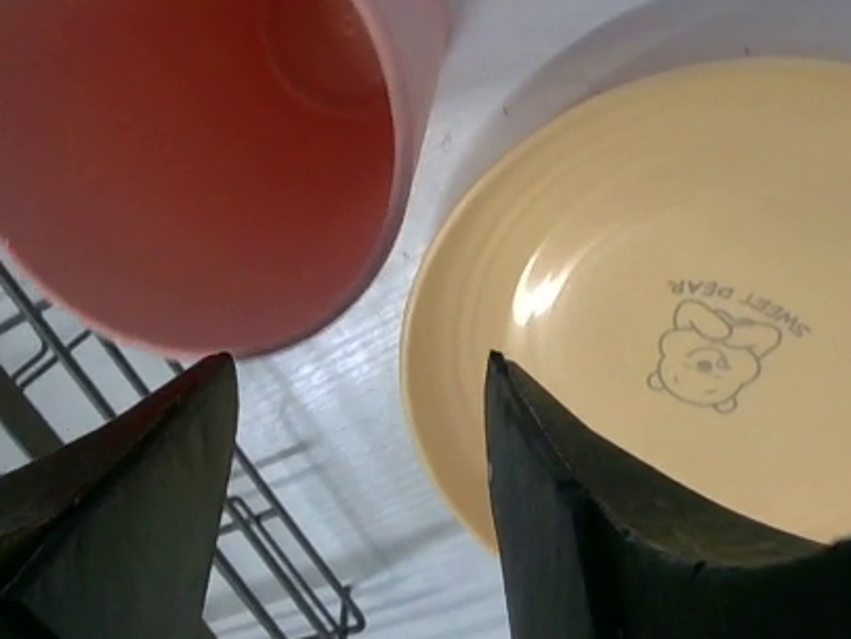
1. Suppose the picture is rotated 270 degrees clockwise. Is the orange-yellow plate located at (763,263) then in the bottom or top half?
Top
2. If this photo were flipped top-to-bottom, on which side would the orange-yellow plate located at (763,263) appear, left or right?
Right
